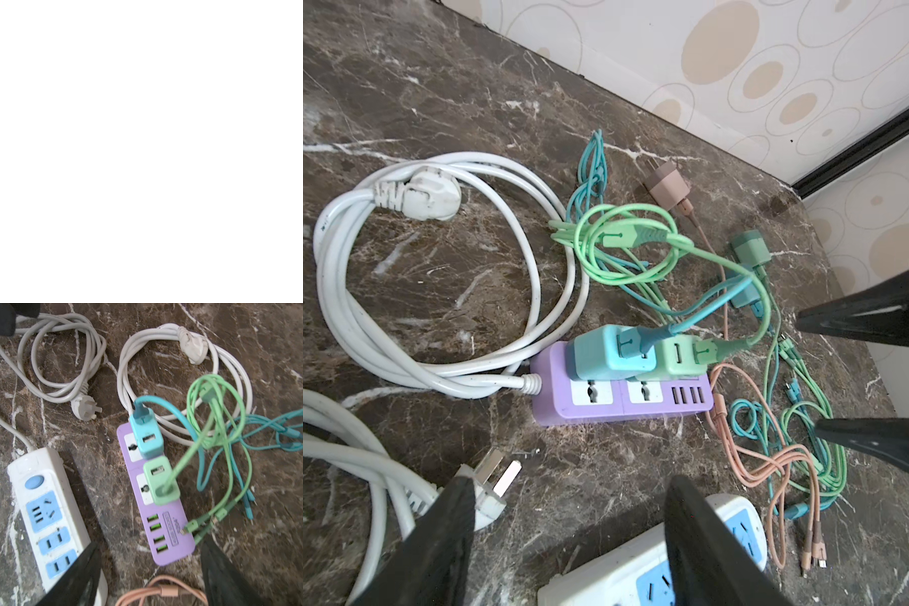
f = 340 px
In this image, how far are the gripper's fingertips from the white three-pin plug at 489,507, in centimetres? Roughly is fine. 10 cm
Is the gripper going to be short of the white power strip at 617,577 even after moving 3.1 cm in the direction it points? Yes
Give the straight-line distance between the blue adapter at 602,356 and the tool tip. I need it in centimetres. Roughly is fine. 11 cm
